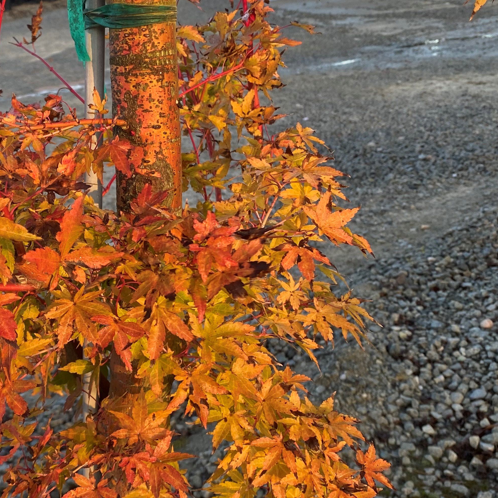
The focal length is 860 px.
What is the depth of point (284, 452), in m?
0.786
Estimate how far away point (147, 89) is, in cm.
79.4
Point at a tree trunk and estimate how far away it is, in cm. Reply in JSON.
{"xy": [164, 173], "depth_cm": 81.9}
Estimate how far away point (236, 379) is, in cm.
75.3
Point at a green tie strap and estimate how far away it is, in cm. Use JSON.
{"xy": [109, 18], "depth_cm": 78.5}
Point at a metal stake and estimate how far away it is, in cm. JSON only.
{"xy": [88, 382], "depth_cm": 91.5}
